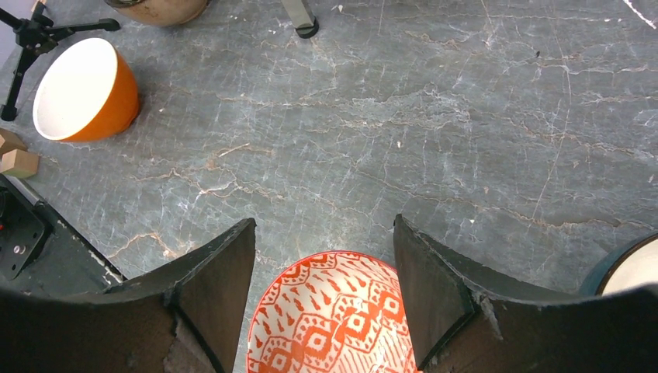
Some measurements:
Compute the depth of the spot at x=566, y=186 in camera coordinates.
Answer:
21.9 centimetres.
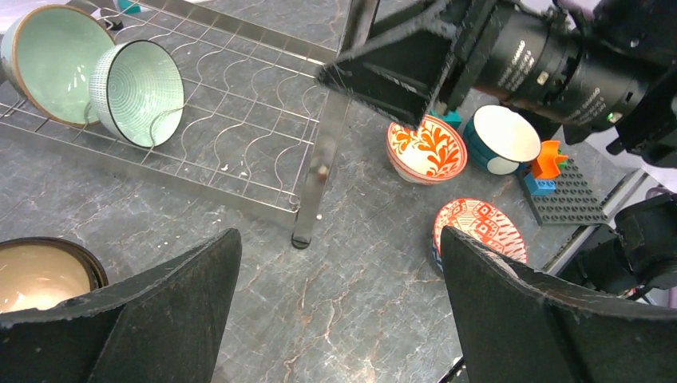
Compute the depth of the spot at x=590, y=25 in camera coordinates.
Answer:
20.9 centimetres.
